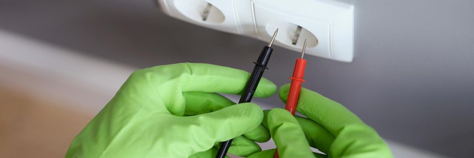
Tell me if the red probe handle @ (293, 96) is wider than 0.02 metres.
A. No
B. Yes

A.

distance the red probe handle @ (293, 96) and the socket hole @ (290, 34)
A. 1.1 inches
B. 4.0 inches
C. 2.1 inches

C.

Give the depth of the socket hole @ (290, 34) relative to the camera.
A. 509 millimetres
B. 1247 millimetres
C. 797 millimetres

A.

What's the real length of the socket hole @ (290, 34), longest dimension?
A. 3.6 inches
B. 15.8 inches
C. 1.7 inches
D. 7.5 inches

C.

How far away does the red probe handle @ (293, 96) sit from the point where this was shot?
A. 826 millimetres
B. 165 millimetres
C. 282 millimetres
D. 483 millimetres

D.

